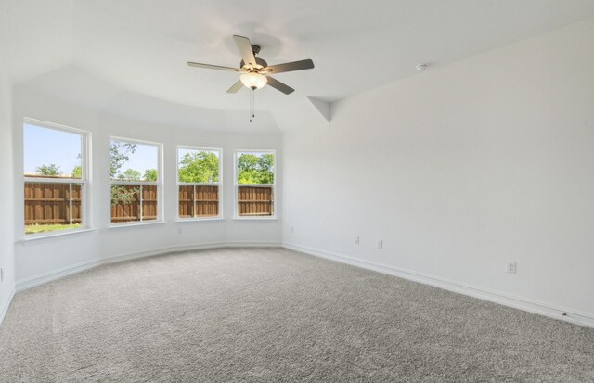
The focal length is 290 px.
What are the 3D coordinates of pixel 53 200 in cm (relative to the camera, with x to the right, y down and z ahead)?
(-337, 13, 396)

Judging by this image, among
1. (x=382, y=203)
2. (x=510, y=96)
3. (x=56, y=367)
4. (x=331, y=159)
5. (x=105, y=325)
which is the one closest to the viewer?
(x=56, y=367)

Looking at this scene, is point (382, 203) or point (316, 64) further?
point (382, 203)

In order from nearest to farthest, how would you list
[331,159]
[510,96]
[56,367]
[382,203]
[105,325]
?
[56,367]
[105,325]
[510,96]
[382,203]
[331,159]

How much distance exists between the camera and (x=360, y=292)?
3.39 metres

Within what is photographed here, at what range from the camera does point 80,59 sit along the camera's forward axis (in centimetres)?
337

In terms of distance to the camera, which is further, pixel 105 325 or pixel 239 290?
pixel 239 290

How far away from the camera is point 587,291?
2576mm

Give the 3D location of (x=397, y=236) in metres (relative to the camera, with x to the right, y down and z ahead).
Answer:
(1.44, 0.64, 4.07)

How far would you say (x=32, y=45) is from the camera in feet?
9.18

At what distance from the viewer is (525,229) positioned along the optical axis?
2.93 m

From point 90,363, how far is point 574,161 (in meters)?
4.30

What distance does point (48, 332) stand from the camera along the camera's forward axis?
2.41 metres

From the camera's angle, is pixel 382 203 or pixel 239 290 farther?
pixel 382 203

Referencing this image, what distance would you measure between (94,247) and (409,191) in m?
4.86

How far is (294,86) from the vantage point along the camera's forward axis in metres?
4.28

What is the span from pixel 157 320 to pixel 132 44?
2802 mm

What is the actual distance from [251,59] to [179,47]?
0.93 meters

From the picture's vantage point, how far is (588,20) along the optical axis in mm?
2564

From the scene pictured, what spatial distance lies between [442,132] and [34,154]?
526cm

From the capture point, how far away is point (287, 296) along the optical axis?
10.7 feet

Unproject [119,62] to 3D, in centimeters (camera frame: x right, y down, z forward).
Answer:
(-213, -154, 342)

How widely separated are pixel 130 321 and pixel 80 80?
3.20 metres
